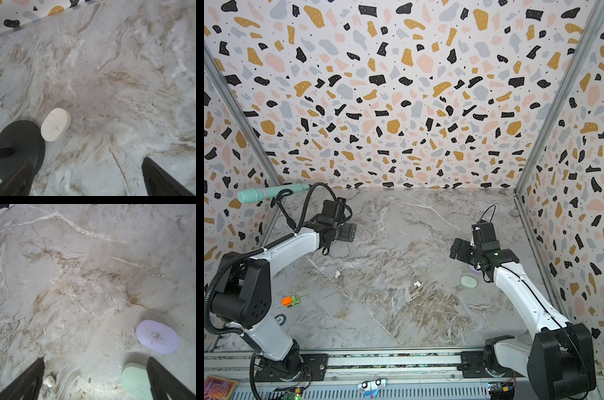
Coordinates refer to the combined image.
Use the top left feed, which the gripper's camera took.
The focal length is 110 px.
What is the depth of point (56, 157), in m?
0.208
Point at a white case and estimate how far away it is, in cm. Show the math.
Pixel: (56, 124)
Endpoints: (45, 139), (66, 110)
Apparent size = sqrt((66 - 45)^2 + (139 - 110)^2) = 36 px
Actual size ≈ 6.1 cm
Distance = focal length * actual size / apparent size = 110 * 6.1 / 36 = 18.6 cm
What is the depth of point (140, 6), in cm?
22.8
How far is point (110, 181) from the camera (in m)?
0.176
